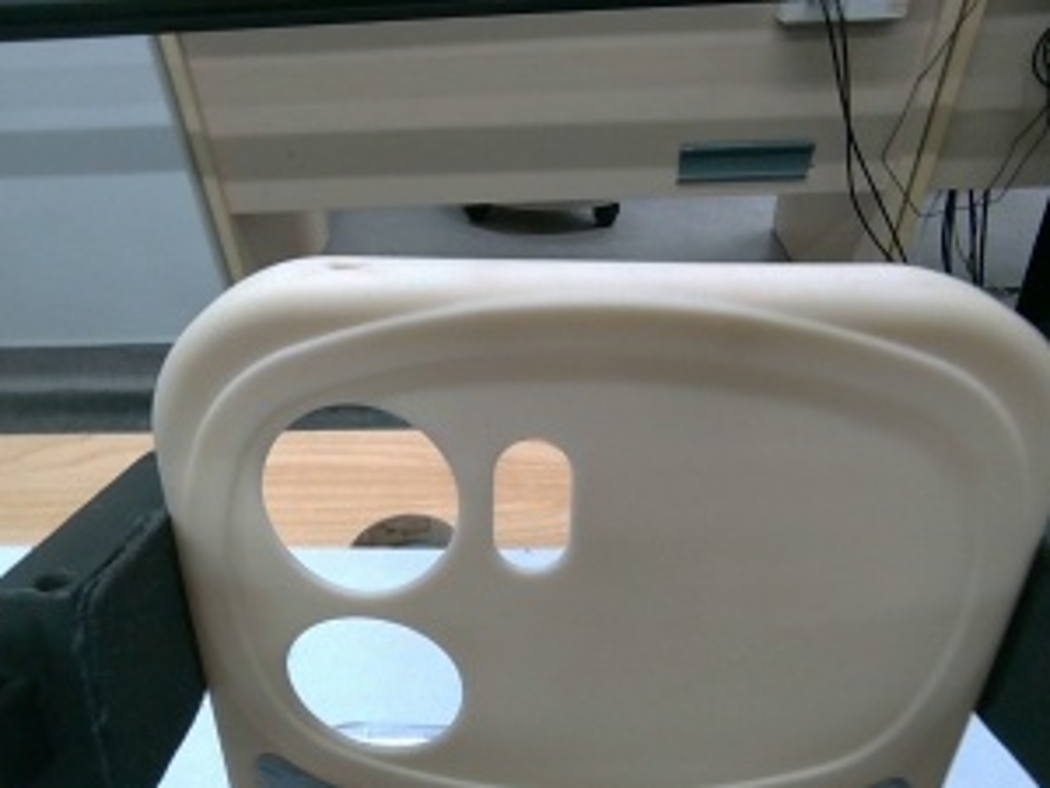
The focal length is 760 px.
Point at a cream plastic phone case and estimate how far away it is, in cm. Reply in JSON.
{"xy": [666, 579], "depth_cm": 7.2}
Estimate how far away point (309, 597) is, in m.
0.08
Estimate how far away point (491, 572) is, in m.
0.07
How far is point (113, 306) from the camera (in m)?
1.44
